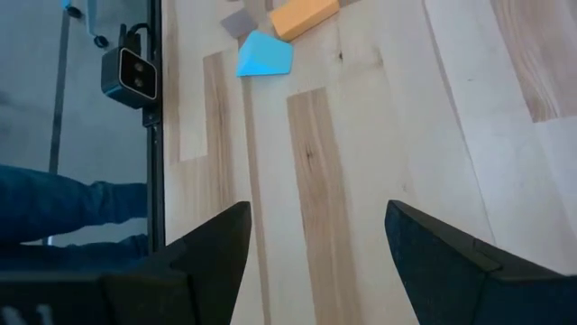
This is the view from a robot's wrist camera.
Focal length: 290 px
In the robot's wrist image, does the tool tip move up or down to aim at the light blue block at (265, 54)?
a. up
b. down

a

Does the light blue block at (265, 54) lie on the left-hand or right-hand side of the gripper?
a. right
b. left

b

